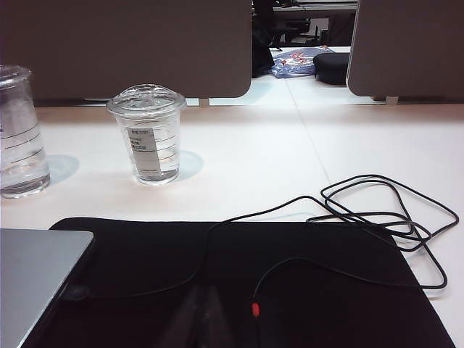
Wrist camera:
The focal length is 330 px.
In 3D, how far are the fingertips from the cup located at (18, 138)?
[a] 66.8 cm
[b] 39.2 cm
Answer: b
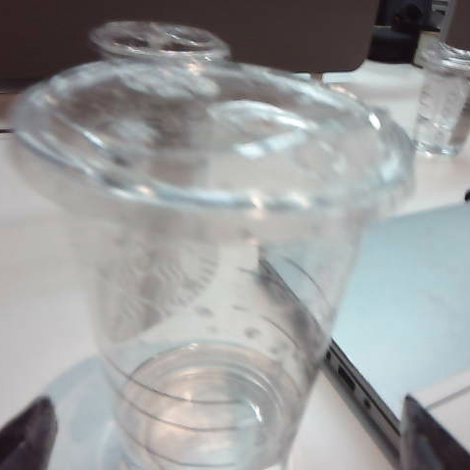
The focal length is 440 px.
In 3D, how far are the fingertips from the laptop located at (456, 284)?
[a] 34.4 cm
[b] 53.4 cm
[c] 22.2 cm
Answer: c
